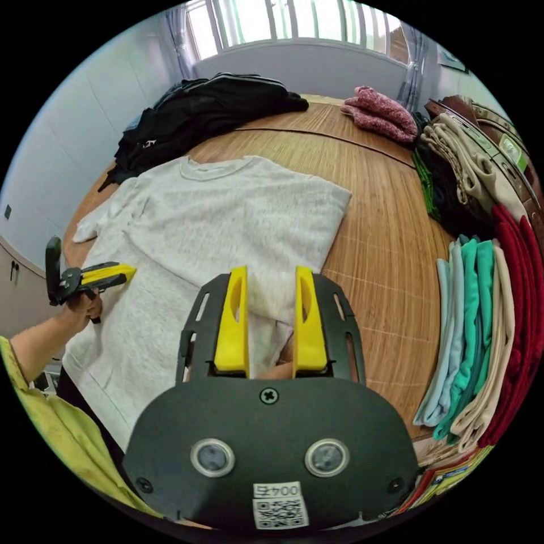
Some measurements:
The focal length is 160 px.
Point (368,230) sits 0.258 metres from the camera.
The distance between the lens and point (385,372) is 0.172 metres.
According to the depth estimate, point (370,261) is 0.237 metres from the camera.
